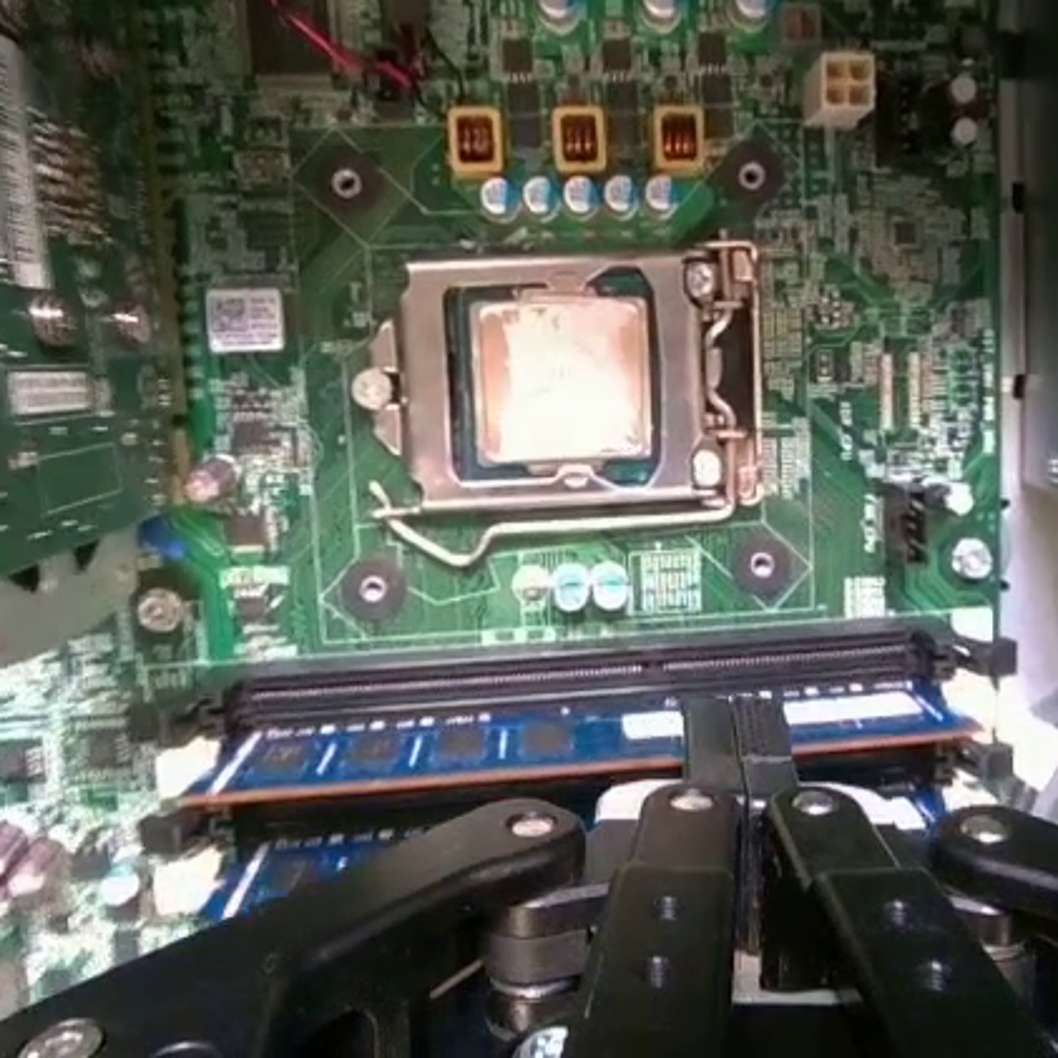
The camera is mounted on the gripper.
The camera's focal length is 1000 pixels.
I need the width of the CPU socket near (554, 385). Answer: Around 48 millimeters across.
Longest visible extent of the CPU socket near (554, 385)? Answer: Around 75 millimeters, longest side.
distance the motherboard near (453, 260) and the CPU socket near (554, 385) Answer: They're about 29 millimeters apart.
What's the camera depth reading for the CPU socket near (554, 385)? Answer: That's 184 millimeters.
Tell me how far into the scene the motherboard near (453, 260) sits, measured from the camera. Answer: It's roughly 181 millimeters from the lens.
